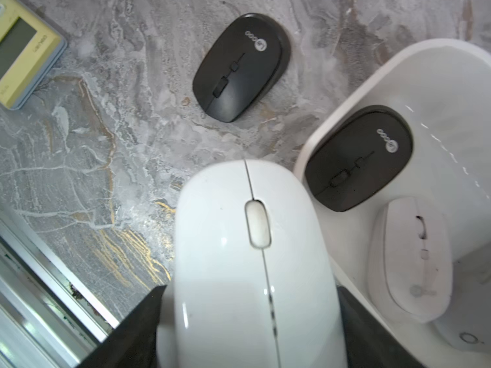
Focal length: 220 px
How far away from the viewer does the white mouse at <411, 262> sit in cm?
=> 17.1 cm
3.2 cm of clearance, enough for the black mouse at <243, 66>?
=> no
